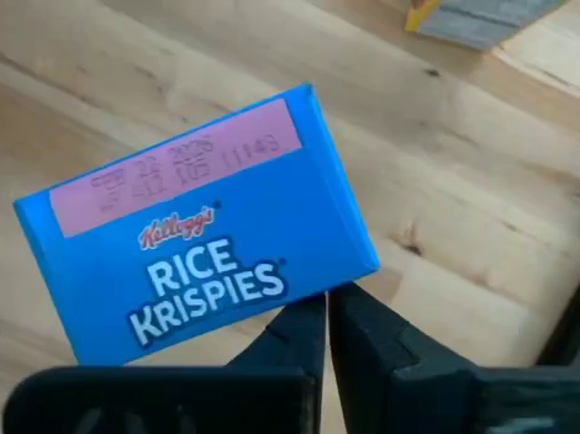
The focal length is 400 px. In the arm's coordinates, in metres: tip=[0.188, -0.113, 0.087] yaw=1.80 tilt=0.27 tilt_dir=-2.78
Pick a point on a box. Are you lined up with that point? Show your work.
Box: at (209, 229)
Spot straight below the gripper: (315, 239)
Offset right in the picture ≈ -0.026 m
Offset up in the picture ≈ 0.019 m
Picture right, in the arm's axes = (cos(yaw), sin(yaw)) = (cos(1.80), sin(1.80)) = (-0.227, 0.974)
Picture up, in the arm's axes = (-sin(yaw), cos(yaw)) = (-0.974, -0.227)
Move = offset right × picture right + offset up × picture up = -0.026 × (-0.227, 0.974) + 0.019 × (-0.974, -0.227) = (-0.013, -0.030) m
Goal = tip + move = (0.188, -0.113) + (-0.013, -0.030) = (0.175, -0.143) m
Distance to move = √((-0.013)² + (-0.030)²) = 0.033 m
Lined up (within 0.02 m)? 0.033 ≥ 0.02, so no
